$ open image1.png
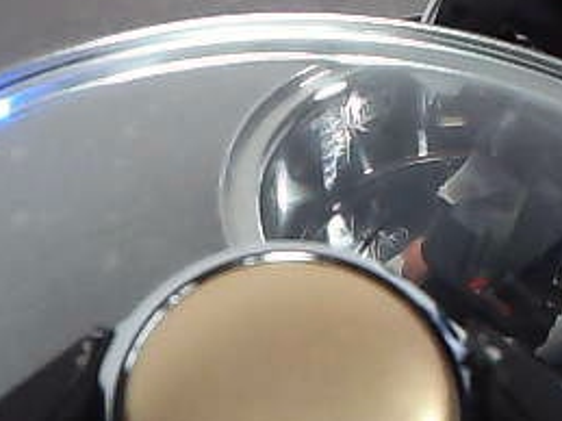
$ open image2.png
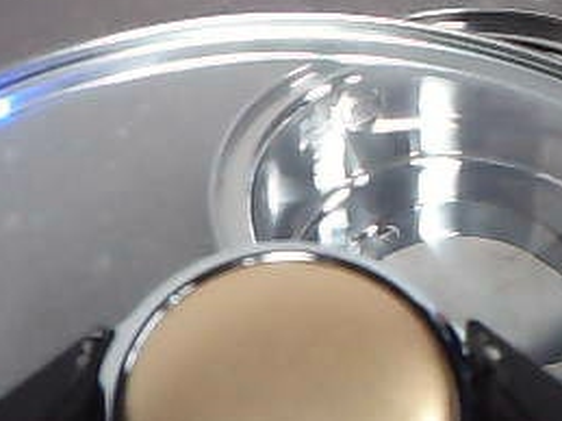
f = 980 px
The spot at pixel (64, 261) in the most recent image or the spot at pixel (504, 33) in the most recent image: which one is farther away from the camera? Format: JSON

{"estimate": "spot at pixel (504, 33) in the most recent image"}

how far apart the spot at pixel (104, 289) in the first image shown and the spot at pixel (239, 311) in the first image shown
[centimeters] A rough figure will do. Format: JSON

{"estimate_cm": 9}

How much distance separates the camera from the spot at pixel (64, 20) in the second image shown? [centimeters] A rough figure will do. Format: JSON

{"estimate_cm": 82}

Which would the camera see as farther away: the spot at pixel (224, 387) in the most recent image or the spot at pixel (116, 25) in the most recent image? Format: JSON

{"estimate": "spot at pixel (116, 25) in the most recent image"}

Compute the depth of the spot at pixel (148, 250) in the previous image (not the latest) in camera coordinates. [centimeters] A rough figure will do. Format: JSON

{"estimate_cm": 20}

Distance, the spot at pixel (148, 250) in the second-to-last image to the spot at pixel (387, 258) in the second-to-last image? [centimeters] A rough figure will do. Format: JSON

{"estimate_cm": 6}

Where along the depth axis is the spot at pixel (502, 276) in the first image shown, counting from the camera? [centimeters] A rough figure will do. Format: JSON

{"estimate_cm": 23}

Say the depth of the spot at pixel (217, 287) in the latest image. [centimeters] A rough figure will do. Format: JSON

{"estimate_cm": 11}

